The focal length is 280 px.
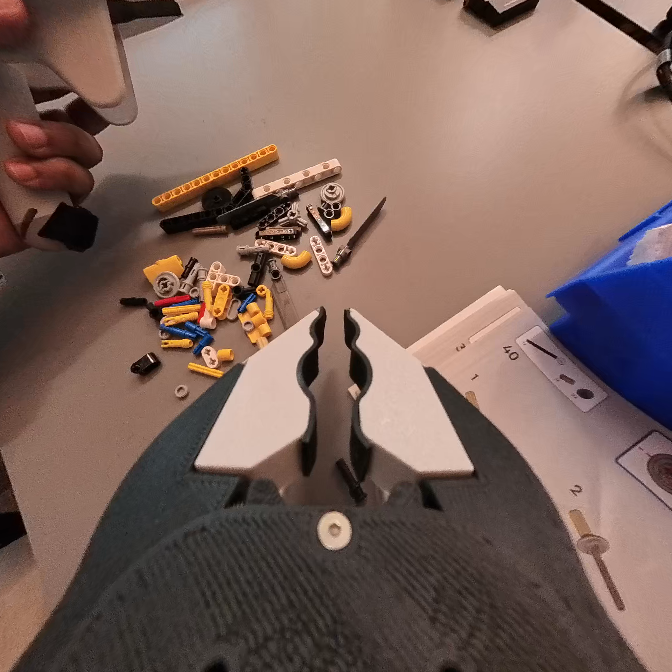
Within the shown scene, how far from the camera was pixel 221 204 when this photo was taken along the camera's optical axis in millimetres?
215

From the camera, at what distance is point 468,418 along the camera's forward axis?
0.076m

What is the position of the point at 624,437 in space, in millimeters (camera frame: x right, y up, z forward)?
(155, -54, 151)

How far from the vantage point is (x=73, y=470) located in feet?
0.559

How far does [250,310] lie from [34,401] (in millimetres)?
151

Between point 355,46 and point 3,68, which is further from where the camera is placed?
point 355,46

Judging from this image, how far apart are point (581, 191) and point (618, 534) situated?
0.724ft

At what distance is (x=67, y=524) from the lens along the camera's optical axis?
6.42 inches

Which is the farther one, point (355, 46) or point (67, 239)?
point (355, 46)

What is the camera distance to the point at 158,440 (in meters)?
0.070

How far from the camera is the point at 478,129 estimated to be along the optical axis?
0.228 m

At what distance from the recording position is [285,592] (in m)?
0.043

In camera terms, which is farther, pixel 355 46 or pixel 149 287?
pixel 355 46

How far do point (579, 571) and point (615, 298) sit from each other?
0.129m

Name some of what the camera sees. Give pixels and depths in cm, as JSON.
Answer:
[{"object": "table", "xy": [454, 138], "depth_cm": 22.7}]

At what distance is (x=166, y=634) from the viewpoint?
0.128ft

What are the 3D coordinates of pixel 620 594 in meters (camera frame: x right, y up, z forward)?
(0.125, -0.113, 0.123)

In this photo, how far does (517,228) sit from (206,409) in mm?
231
